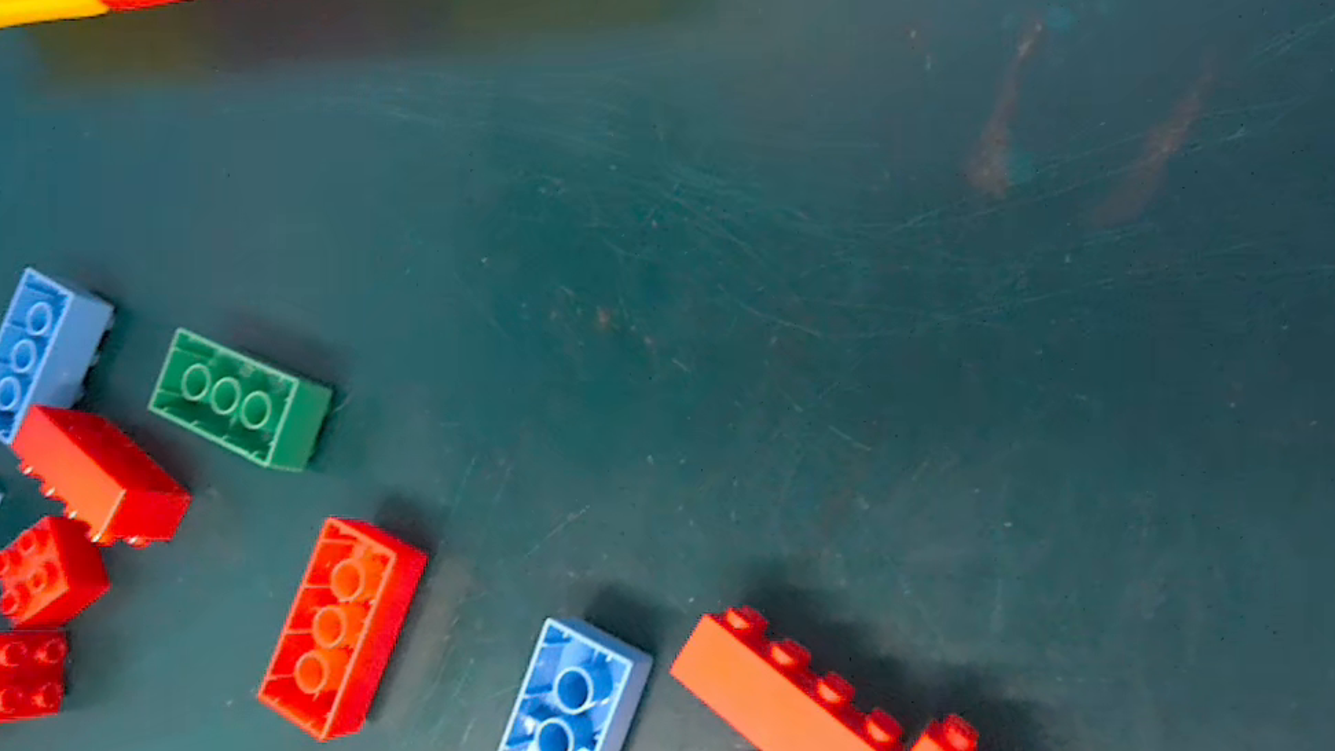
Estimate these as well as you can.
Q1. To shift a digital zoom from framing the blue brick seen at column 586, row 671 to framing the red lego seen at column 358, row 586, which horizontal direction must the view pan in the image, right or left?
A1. Left

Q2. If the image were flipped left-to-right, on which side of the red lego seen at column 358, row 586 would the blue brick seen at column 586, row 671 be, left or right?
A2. Left

